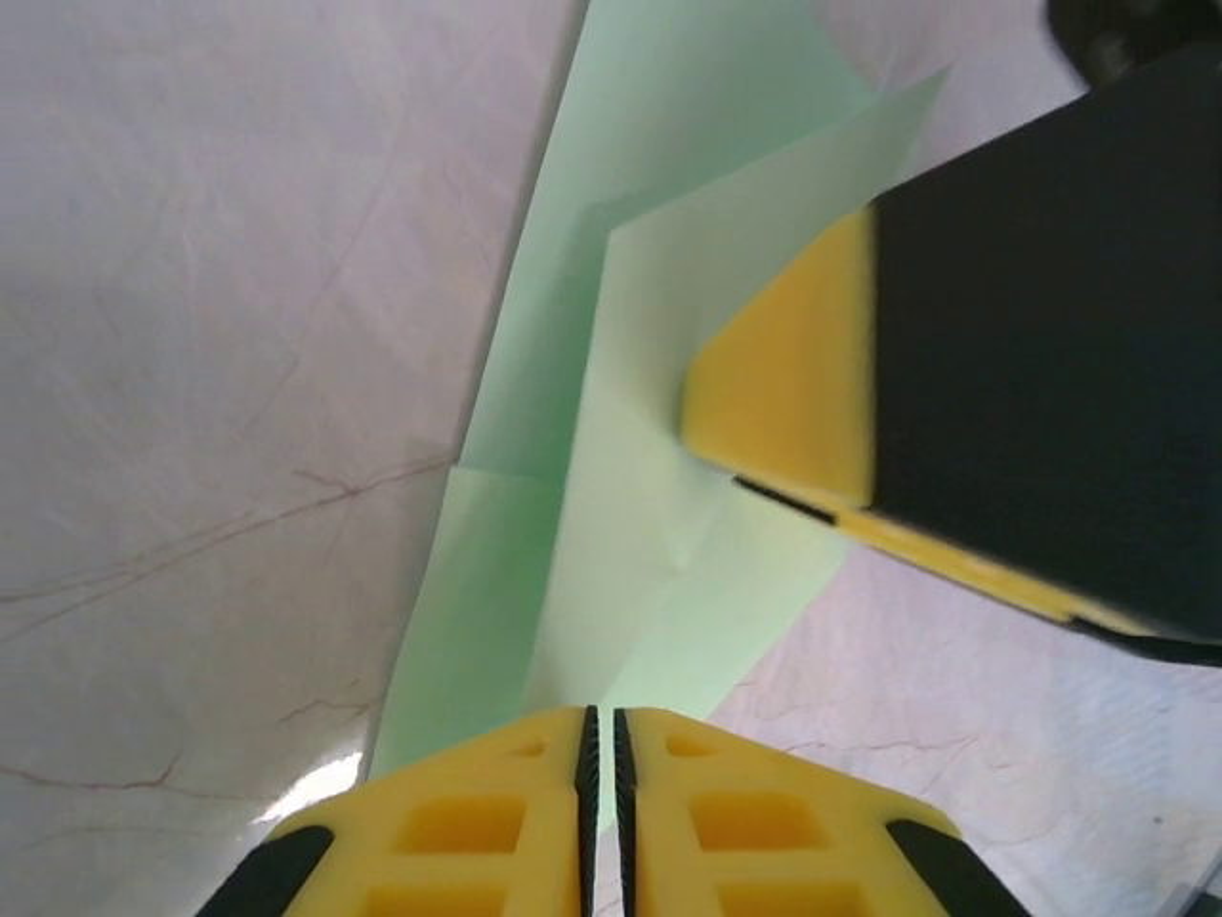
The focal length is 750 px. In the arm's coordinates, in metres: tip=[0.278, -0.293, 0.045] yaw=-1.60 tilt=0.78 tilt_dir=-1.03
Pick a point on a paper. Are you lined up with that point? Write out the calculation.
Paper: pixel (684, 90)
Spot straight below the gripper: (496, 688)
Error right in the image ≈ 0.035 m
Error up in the image ≈ 0.095 m
Image right, in the arm's axes = (cos(yaw), sin(yaw)) = (cos(-1.60), sin(-1.60)) = (-0.029, -1.000)
Image up, in the arm's axes = (-sin(yaw), cos(yaw)) = (1.000, -0.029)
Move = error right · image right + error up · image up = 0.035 · (-0.029, -1.000) + 0.095 · (1.000, -0.029) = (0.094, -0.038) m
Target = tip + move = (0.278, -0.293) + (0.094, -0.038) = (0.372, -0.331) m
Length of the move = √(0.094² + (-0.038)²) = 0.101 m
Lined up (within 0.02 m)? 0.101 ≥ 0.02, so no
